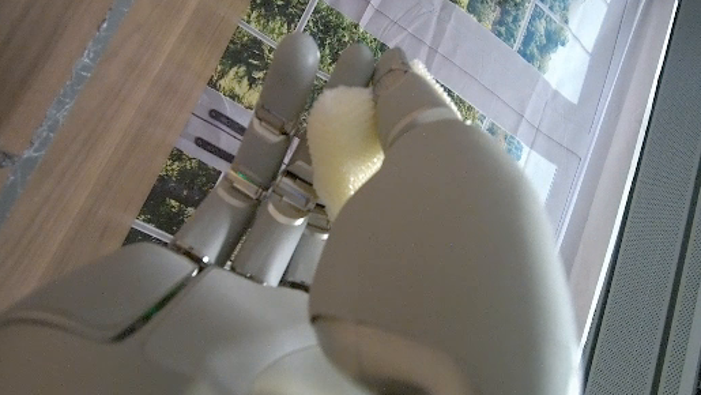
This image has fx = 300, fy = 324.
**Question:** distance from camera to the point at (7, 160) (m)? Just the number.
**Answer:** 0.164

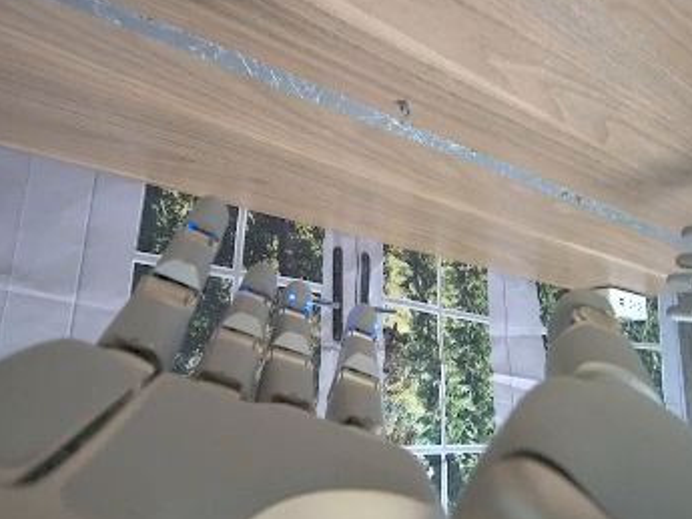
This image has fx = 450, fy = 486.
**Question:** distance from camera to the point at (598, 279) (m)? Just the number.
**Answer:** 0.819

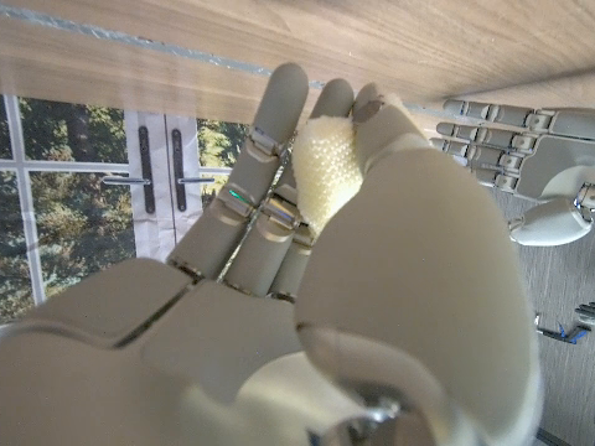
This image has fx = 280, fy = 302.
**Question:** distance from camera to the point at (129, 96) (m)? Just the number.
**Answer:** 0.377

